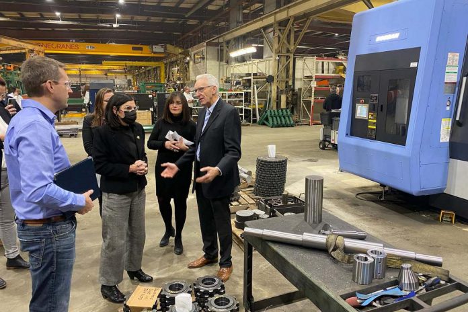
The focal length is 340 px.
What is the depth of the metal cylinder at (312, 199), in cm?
188.8
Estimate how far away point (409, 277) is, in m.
1.337
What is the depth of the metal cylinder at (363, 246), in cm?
152.4
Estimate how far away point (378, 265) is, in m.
1.398
